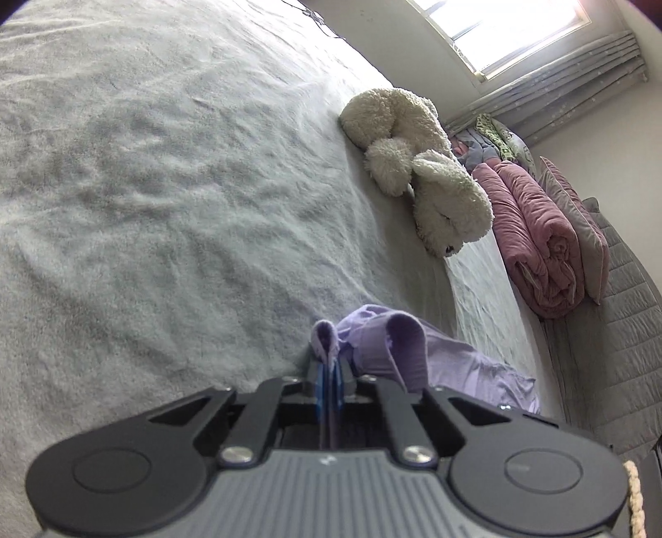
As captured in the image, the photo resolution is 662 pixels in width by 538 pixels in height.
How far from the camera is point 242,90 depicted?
246 millimetres

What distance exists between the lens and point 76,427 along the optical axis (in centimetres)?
7.6

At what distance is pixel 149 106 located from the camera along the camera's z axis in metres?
0.158

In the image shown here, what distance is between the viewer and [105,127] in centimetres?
12.9

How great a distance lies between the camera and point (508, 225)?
978 mm

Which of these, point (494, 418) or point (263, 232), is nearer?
point (494, 418)

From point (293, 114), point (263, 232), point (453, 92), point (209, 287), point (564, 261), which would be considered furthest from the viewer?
point (453, 92)

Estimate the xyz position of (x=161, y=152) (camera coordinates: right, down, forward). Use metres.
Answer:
(-0.100, -0.084, 0.154)

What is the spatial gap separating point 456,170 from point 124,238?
1.179 ft

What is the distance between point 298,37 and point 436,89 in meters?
1.827

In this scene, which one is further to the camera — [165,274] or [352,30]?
[352,30]

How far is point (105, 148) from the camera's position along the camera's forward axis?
127 mm

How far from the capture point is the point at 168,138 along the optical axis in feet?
0.529

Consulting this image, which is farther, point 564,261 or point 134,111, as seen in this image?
point 564,261

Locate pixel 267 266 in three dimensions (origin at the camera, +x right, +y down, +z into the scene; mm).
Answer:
(-35, -15, 179)

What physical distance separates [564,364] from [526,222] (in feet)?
1.942

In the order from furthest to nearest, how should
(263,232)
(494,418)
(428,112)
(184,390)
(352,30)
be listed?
(352,30), (428,112), (263,232), (184,390), (494,418)

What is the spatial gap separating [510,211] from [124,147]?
1.209 metres

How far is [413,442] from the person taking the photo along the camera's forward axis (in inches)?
2.53

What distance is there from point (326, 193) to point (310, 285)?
0.105 m

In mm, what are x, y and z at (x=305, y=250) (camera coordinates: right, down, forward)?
(-15, -28, 211)

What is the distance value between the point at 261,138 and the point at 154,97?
0.097 meters

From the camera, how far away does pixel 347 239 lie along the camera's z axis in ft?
0.846
